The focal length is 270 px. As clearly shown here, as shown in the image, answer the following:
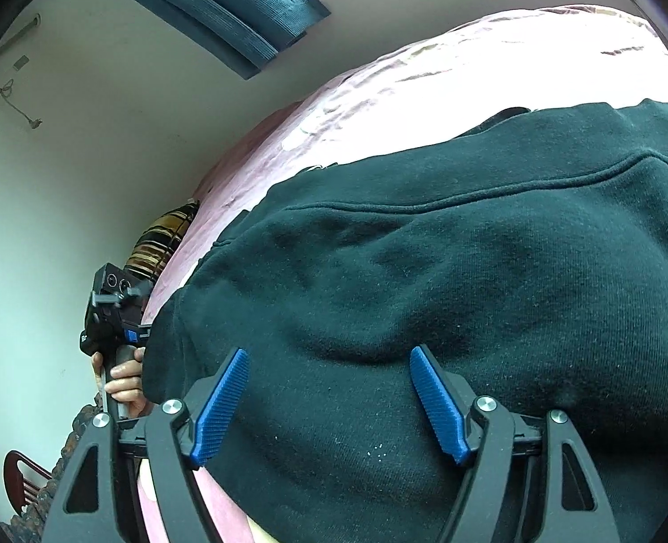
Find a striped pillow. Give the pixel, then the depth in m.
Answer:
(157,243), 0.607 m

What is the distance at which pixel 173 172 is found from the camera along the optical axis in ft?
3.043

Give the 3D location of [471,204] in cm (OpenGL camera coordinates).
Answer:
(6.5, 3.2, -11.4)

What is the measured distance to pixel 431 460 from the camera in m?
0.078

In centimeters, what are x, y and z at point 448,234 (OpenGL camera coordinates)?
(5.1, 1.7, -11.4)

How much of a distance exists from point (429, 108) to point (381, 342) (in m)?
0.224

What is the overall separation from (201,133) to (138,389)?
3.166ft

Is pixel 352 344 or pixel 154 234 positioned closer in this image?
pixel 352 344

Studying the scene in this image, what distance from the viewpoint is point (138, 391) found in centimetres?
22.7

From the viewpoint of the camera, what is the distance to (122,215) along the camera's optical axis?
30.73 inches

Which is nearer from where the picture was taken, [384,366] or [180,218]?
[384,366]

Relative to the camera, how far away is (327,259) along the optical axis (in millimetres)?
159

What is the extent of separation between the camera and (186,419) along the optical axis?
0.218 feet

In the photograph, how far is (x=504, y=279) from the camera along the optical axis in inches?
3.58

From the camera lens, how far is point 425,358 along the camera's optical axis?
9.8 centimetres

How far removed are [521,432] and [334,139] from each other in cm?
33.7

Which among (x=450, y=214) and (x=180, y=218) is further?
(x=180, y=218)

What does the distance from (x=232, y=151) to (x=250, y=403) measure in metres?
0.751
